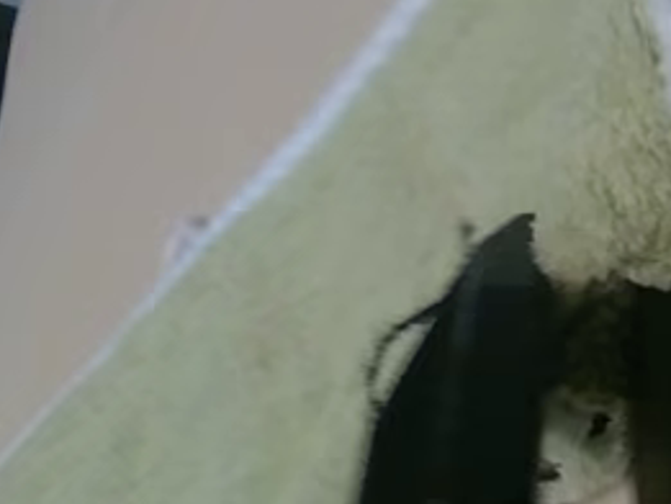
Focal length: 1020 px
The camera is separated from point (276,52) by 354mm.
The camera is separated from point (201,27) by 449mm.
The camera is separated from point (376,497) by 87mm.
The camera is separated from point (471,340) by 99mm.
